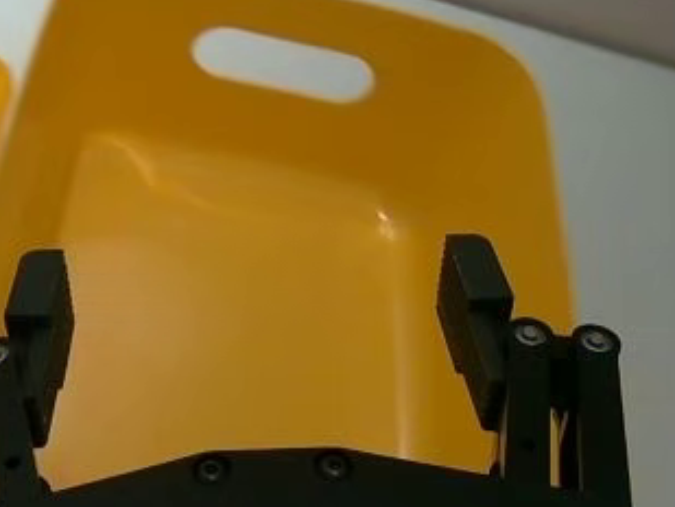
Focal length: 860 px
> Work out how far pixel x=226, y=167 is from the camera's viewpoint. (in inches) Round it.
17 in or so.
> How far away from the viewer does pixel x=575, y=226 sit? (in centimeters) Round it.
48 cm or so.
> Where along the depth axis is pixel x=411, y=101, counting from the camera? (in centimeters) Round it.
I'd estimate 39 cm.
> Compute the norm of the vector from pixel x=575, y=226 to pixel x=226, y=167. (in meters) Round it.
Roughly 0.19 m in a straight line.
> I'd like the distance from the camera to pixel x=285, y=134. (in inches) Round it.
Around 16 in.
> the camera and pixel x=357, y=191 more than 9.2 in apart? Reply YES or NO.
YES
